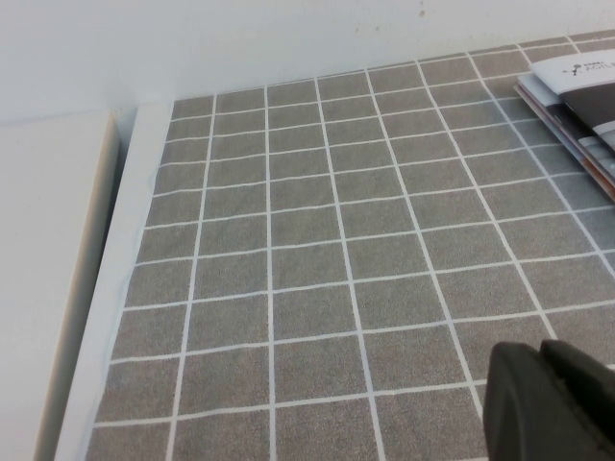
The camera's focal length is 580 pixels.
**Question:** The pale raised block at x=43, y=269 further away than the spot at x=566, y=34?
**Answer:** no

